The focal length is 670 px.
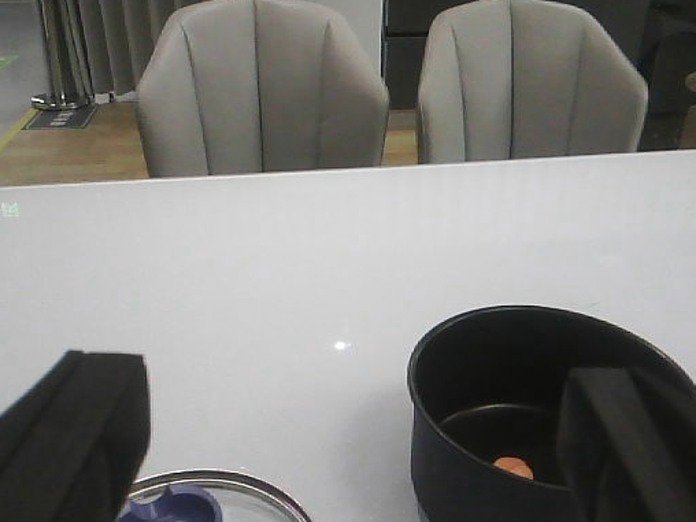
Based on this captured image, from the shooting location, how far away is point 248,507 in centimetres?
42.6

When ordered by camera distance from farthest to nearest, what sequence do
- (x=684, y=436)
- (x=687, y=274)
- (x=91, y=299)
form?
(x=687, y=274) > (x=91, y=299) > (x=684, y=436)

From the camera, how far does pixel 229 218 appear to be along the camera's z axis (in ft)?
2.630

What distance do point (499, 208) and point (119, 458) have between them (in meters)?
0.779

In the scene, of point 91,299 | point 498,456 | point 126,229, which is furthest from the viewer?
point 126,229

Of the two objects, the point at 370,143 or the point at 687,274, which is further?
the point at 370,143

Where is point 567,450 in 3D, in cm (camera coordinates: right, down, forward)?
(3.4, 2.9, 10.5)

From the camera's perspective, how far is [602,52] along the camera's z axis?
135.4 centimetres

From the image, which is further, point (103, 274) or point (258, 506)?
point (103, 274)

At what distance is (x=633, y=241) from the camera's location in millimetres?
756

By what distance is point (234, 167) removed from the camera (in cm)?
137.5

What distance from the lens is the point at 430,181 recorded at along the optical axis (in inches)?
35.87

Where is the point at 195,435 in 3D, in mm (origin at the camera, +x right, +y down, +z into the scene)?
(-109, 124, 485)

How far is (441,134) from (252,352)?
0.862 m

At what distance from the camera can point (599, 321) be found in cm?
44.0

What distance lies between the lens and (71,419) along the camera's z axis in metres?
0.089

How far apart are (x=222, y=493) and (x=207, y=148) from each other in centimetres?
99.3

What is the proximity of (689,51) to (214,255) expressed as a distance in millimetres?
1971

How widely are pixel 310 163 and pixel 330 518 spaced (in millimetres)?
1035

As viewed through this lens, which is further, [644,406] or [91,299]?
[91,299]

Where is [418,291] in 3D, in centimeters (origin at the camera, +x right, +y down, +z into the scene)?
(7.0, 3.0, 66.2)

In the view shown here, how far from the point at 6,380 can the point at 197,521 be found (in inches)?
10.40

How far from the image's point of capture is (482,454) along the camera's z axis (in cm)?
45.9
